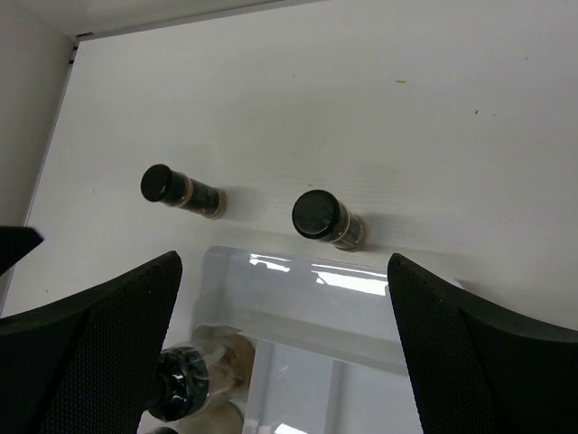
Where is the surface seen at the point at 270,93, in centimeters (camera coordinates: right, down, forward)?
(-3.4, -15.6, 45.7)

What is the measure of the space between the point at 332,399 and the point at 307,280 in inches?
4.67

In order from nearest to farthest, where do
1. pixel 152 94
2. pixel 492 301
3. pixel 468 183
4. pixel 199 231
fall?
pixel 492 301, pixel 468 183, pixel 199 231, pixel 152 94

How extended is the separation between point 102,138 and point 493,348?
64.3 cm

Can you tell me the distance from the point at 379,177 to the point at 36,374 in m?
0.34

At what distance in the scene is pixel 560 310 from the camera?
289mm

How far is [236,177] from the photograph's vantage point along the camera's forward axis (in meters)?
0.45

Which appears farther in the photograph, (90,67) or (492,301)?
(90,67)

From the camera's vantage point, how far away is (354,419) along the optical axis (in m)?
0.33

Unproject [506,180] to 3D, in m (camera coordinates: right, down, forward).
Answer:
(0.193, -0.031, 0.325)

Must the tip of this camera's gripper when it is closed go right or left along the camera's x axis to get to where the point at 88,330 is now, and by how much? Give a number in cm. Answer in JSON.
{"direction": "left", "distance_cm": 4.4}

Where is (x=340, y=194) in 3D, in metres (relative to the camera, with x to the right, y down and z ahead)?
(0.047, -0.021, 0.390)

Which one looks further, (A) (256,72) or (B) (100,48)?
(B) (100,48)

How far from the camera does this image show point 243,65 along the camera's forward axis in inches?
19.16

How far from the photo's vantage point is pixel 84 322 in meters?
0.08

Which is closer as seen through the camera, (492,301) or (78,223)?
(492,301)

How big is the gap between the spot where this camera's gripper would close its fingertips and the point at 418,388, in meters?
0.07

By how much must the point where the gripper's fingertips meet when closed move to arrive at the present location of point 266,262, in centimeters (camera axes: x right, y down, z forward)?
(-2.9, 3.6, 25.9)

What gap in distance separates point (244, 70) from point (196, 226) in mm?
221

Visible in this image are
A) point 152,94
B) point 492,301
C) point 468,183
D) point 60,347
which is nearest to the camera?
point 60,347

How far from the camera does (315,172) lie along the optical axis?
0.41 m

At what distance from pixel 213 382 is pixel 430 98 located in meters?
0.35

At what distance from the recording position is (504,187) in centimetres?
32.5

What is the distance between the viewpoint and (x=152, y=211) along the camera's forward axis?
49.9cm

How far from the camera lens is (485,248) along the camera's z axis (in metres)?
0.32

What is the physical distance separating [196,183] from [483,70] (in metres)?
0.33

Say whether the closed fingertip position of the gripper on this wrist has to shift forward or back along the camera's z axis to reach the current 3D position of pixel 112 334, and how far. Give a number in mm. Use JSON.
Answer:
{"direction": "back", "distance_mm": 54}
